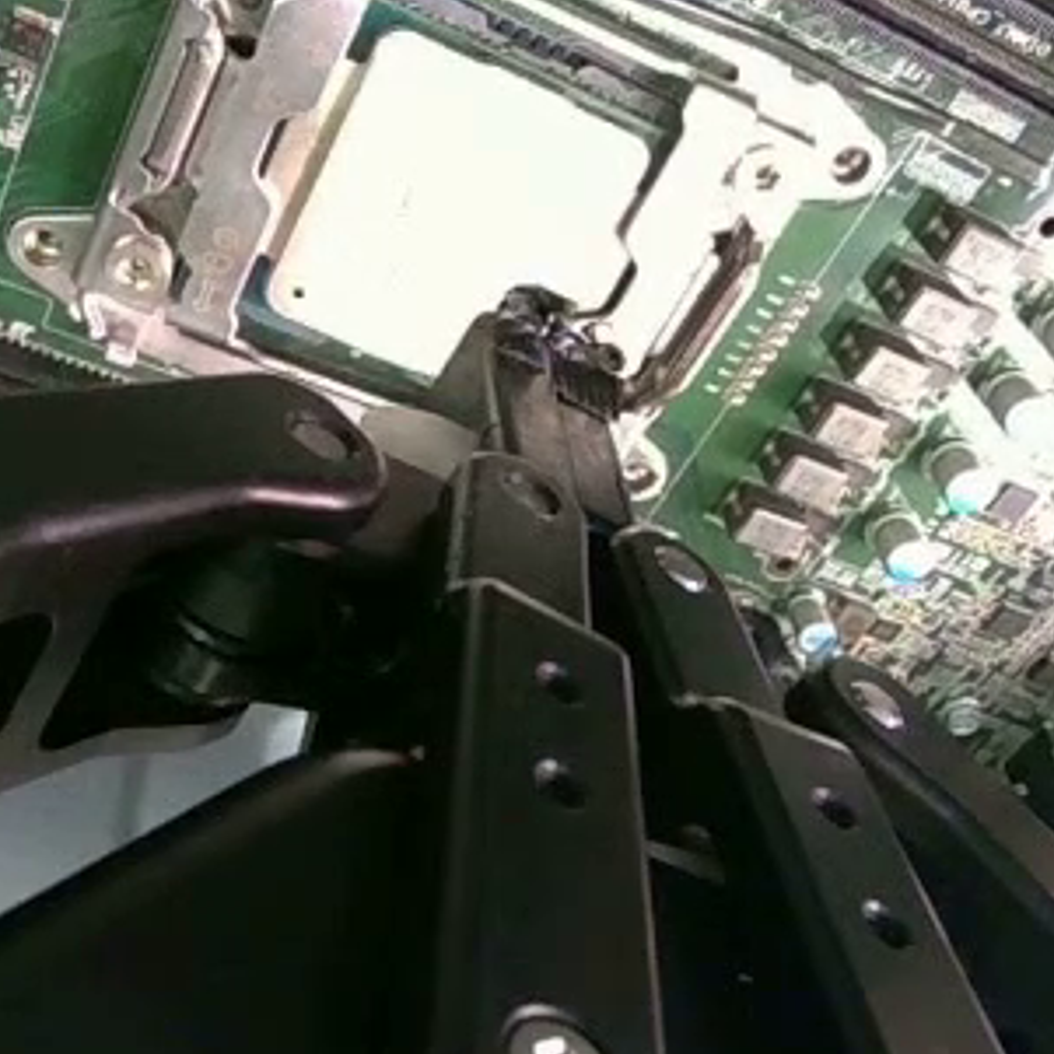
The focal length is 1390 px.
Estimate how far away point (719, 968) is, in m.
0.085
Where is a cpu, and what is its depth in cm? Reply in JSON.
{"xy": [453, 187], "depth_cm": 17.7}
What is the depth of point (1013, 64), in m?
0.177
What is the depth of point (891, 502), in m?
0.220
